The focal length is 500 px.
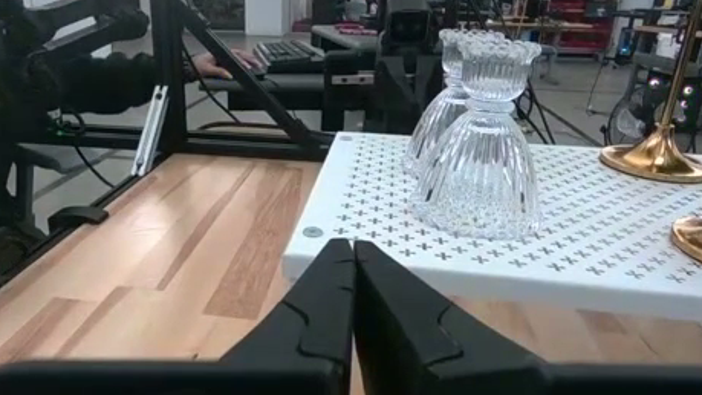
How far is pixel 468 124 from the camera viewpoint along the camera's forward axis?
254mm

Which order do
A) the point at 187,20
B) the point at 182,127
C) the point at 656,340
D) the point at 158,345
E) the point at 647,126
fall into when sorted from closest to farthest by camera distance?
1. the point at 158,345
2. the point at 656,340
3. the point at 187,20
4. the point at 182,127
5. the point at 647,126

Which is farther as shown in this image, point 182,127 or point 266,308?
point 182,127

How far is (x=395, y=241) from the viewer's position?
238 millimetres

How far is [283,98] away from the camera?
3.306 ft

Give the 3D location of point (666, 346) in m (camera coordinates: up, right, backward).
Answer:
(-0.110, 0.231, -0.391)

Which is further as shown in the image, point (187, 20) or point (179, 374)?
point (187, 20)

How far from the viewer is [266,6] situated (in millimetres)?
4057

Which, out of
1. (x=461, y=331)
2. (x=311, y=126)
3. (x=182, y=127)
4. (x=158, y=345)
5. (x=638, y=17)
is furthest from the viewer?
(x=638, y=17)

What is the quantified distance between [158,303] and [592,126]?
368.2cm

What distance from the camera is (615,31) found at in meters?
4.710

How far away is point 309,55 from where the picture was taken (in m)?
1.161

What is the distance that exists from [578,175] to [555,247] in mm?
117

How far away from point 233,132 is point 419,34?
374 millimetres

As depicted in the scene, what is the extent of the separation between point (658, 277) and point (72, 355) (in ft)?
1.138

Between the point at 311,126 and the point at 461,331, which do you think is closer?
the point at 461,331

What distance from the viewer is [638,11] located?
14.806 feet

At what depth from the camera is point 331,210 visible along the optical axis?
0.265m

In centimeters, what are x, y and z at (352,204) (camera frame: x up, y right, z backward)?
(-0.4, 0.0, -27.5)

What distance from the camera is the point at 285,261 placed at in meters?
0.220

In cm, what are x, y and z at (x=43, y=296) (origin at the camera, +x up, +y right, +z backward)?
(-8.1, -25.3, -38.8)

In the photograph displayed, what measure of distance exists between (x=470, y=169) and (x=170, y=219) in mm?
386

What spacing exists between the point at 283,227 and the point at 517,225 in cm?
32.4
